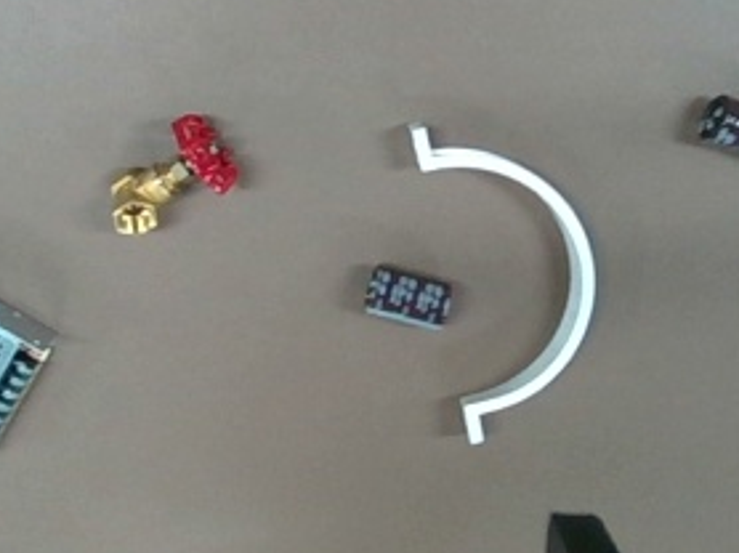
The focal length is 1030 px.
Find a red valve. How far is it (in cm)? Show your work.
Position in the image: (206, 155)
Endpoints: (180, 117), (230, 189)
Span in pixels = sqrt((230 - 180)^2 + (189 - 117)^2) = 88 px
Actual span: about 5.1 cm
Depth = focal length * actual span / span in pixels = 1030 * 5.1 / 88 = 59.7 cm
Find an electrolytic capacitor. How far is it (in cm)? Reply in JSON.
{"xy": [732, 123], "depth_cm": 60.0}
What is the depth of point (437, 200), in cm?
63.2
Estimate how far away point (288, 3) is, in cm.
61.3
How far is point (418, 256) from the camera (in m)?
0.637
